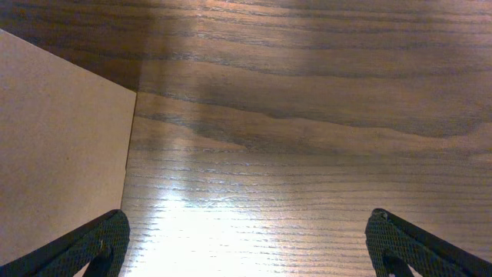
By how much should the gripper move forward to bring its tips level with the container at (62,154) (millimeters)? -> 9 millimeters
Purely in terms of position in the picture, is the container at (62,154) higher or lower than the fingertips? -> higher
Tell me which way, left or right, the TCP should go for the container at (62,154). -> left
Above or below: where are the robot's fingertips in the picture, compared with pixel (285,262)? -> above
